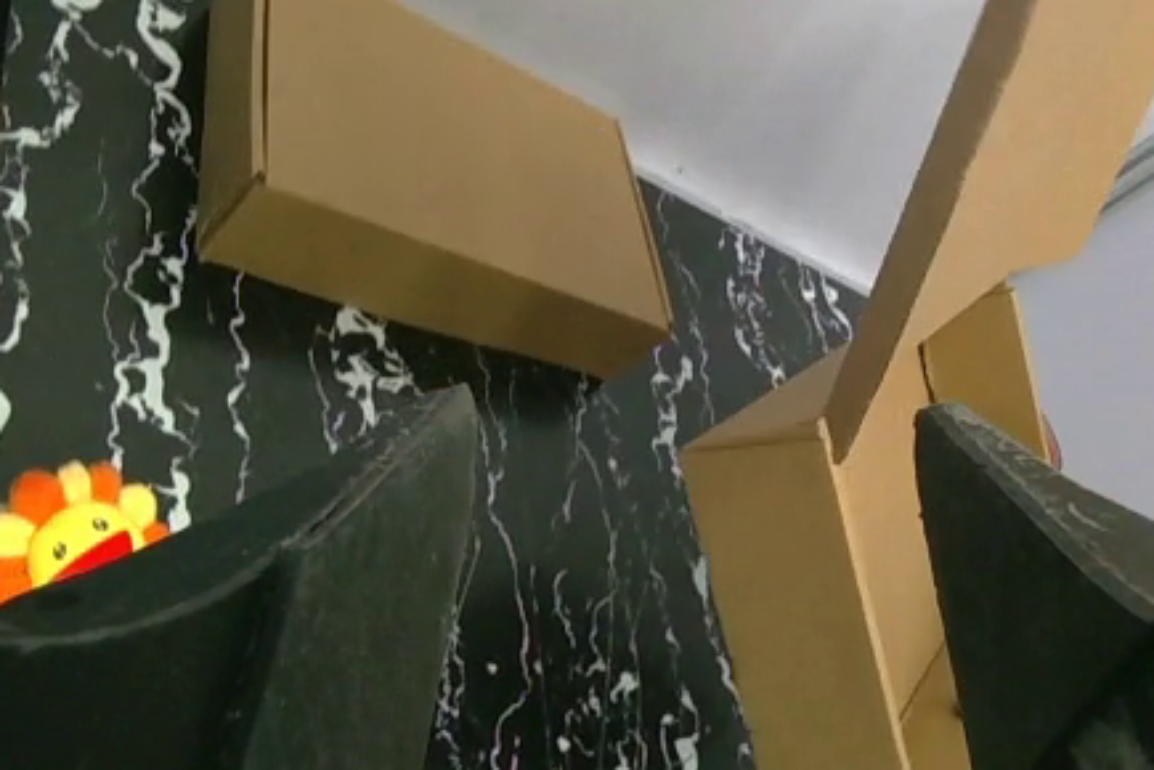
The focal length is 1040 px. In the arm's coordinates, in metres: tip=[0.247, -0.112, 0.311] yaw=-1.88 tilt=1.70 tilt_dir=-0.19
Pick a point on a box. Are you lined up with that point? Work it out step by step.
Box: pixel (831, 678)
Going straight down, the gripper lands: below the image
Offset right in the image ≈ 0.180 m
Offset up in the image ≈ 0.084 m
Image right, in the arm's axes = (cos(yaw), sin(yaw)) = (cos(-1.88), sin(-1.88)) = (-0.304, -0.953)
Image up, in the arm's axes = (-sin(yaw), cos(yaw)) = (0.953, -0.304)
Move = offset right * image right + offset up * image up = 0.180 * (-0.304, -0.953) + 0.084 * (0.953, -0.304) = (0.025, -0.197) m
Target = tip + move = (0.247, -0.112) + (0.025, -0.197) = (0.272, -0.309) m
Distance to move = sqrt(0.025^2 + (-0.197)^2) = 0.199 m
Lined up (within 0.02 m)? 0.199 >= 0.02, so no
